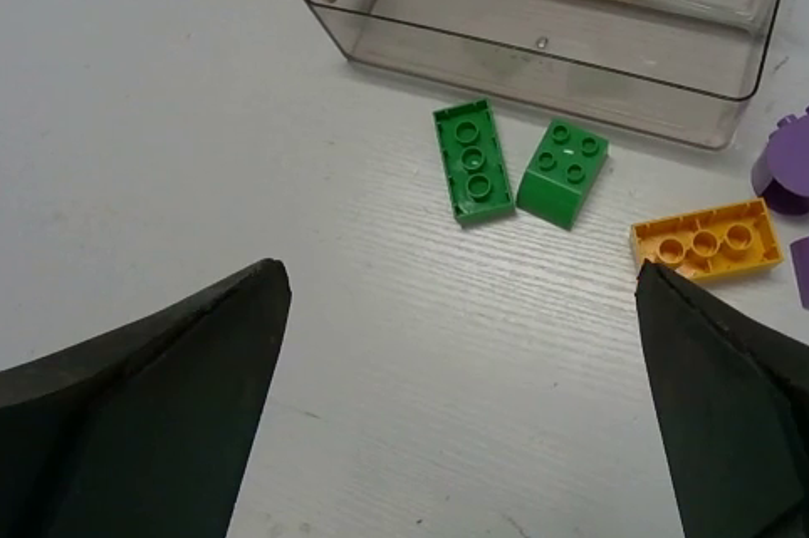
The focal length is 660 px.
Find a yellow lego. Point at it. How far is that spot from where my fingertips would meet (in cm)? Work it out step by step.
Where the fingertips would meet: pixel (461, 278), depth ≈ 14.9 cm
Yellow lego: pixel (717, 242), depth ≈ 30.8 cm
Forward = object depth − fingertip depth = 30.8 − 14.9 = 15.9 cm
Right of the fingertips ≈ 11.3 cm
Down from the fingertips ≈ 0.1 cm
Distance = √(forward² + right² + down²) = √(15.9² + 11.3² + 0.1²) = 19.5 cm
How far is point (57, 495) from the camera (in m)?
0.07
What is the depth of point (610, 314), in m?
0.33
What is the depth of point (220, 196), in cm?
37.9
